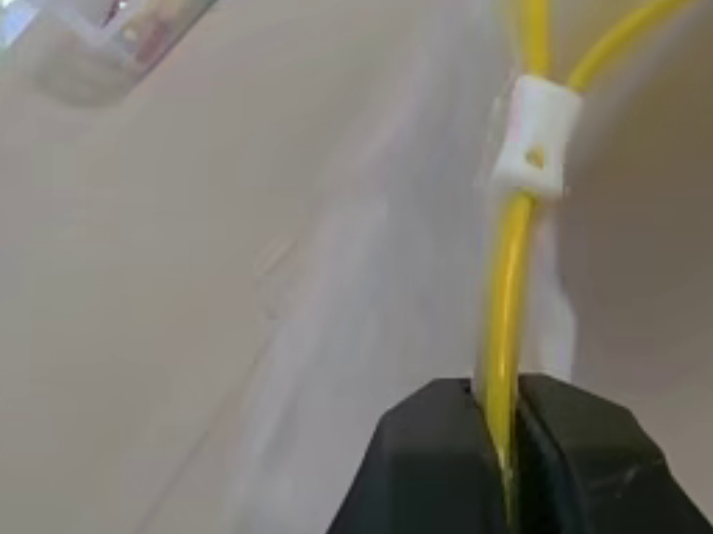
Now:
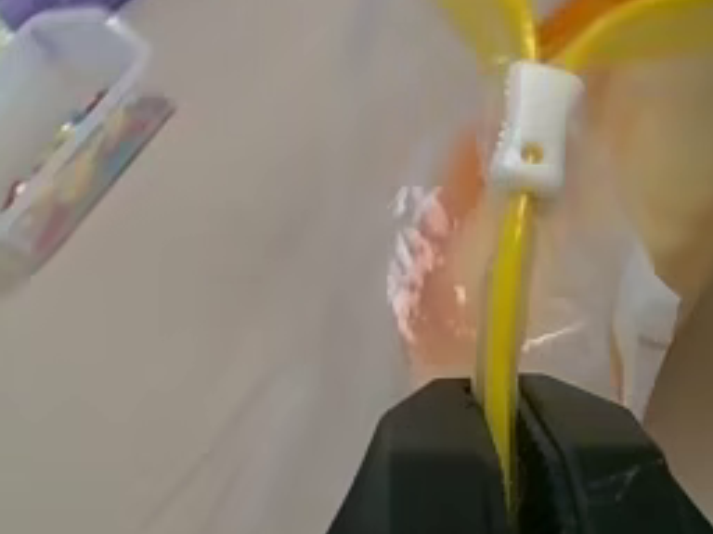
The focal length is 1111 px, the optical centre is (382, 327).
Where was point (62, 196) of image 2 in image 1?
[164, 12]
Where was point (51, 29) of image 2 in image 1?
out of view
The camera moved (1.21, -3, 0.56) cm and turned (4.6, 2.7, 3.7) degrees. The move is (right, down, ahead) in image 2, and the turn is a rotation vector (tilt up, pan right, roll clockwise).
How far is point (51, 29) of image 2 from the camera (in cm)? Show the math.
Match in image 1: out of view, so can't triangulate
Estimated depth ≈ 46.6 cm
